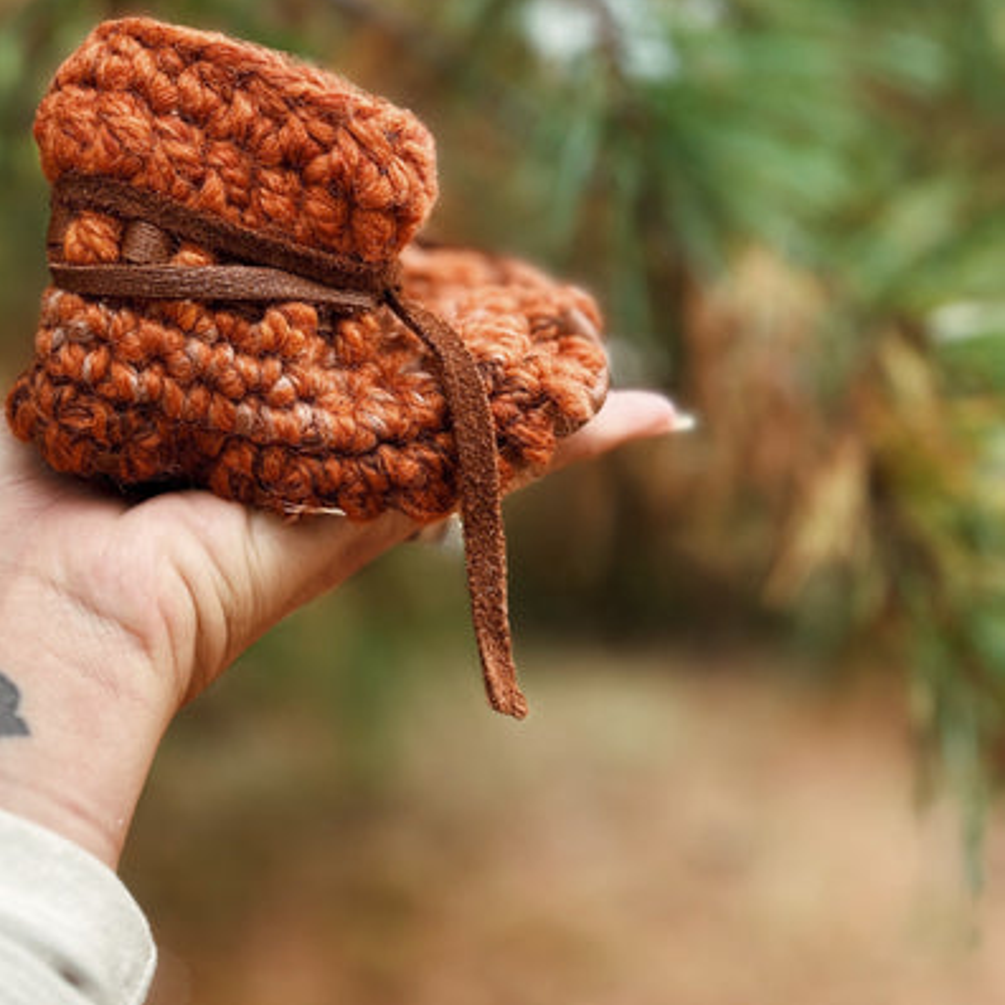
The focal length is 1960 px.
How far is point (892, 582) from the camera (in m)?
0.468
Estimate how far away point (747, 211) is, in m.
0.459
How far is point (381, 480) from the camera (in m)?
0.335
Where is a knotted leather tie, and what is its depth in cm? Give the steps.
Location: (328, 293)
Opposite edges: (64, 176), (526, 709)
Apparent span = sqrt((526 - 64)**2 + (709 - 176)**2) = 705 px
Physical span ~ 12.0 cm
Depth = focal length * physical span / apparent span = 1960 * 12.0 / 705 = 33.4 cm
